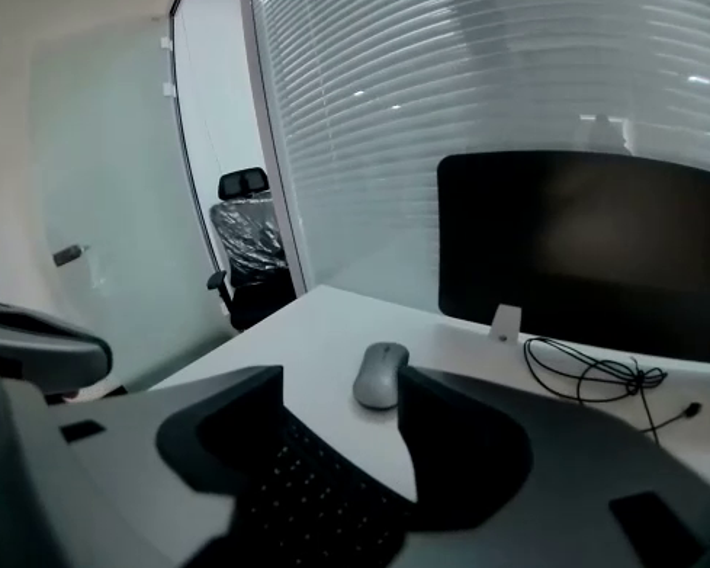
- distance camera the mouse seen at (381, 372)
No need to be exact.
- 27 centimeters.
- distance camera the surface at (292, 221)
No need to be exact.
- 53 centimeters.
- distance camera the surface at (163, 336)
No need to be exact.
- 108 centimeters.
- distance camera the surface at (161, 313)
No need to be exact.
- 106 centimeters.
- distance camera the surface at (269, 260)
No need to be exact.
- 134 centimeters.
